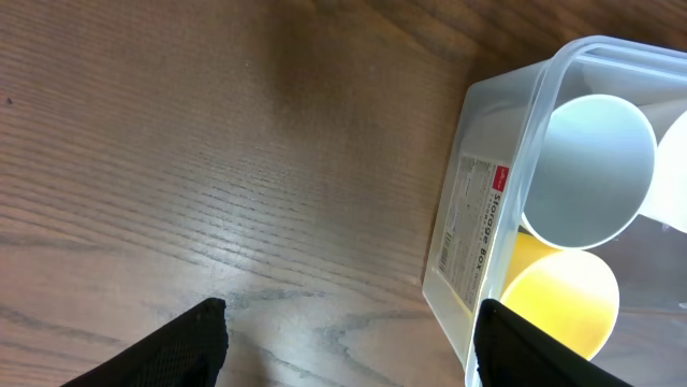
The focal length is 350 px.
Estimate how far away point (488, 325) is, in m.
0.087
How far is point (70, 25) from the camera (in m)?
0.195
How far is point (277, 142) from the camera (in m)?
0.228
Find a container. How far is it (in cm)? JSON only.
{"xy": [602, 65], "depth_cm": 15.4}
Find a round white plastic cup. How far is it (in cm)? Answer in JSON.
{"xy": [590, 186], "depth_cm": 20.2}
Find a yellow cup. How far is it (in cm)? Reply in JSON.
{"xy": [561, 291], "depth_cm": 20.0}
